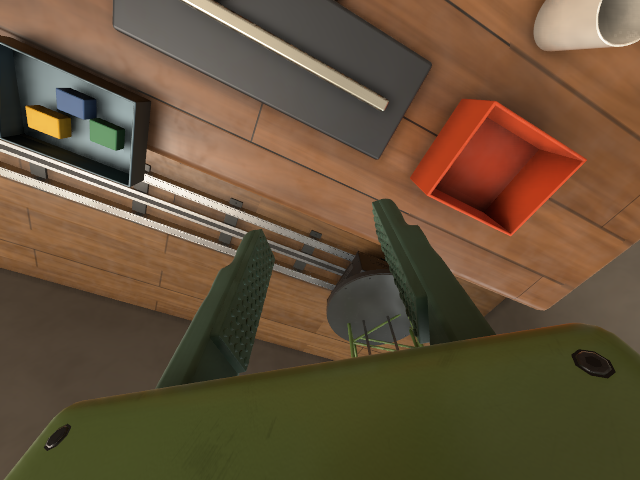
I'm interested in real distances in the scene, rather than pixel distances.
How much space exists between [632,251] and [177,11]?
1.741 metres

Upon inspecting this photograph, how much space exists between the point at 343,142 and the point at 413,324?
12.51 inches

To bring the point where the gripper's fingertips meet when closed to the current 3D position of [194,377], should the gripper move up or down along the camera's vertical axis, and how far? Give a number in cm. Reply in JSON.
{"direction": "down", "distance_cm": 4.7}

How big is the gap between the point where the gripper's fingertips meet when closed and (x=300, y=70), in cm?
25.8

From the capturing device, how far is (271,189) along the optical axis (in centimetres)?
39.7

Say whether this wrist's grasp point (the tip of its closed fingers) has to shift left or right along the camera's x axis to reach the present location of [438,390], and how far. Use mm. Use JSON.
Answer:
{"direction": "right", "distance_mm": 18}

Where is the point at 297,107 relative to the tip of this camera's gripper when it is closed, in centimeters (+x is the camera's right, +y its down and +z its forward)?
(-3.0, -16.6, 18.1)

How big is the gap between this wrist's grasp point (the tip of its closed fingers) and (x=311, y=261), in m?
1.189

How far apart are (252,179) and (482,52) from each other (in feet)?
1.133

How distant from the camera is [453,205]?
0.333 metres

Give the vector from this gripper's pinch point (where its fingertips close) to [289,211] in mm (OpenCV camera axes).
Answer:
(-148, -130, 1060)

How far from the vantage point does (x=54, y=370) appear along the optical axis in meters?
1.138

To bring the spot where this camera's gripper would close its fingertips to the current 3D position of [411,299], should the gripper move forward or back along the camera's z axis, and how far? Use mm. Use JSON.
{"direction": "back", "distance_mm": 73}

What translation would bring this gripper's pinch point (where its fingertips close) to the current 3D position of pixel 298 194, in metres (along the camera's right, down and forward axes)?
(-0.035, -0.065, 0.256)

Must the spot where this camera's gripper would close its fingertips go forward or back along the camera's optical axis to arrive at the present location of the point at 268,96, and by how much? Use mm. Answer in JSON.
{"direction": "forward", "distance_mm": 175}

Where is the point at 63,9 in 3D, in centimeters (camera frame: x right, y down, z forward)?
(-29.4, -26.4, 28.4)

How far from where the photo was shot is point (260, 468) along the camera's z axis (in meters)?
0.036

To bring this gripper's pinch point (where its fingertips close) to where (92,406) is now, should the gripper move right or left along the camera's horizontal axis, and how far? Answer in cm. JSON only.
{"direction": "left", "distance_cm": 4.9}

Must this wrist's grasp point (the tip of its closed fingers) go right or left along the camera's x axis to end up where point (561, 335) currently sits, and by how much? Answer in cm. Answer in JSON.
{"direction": "right", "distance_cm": 3.9}

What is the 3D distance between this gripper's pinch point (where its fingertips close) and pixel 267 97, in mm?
257
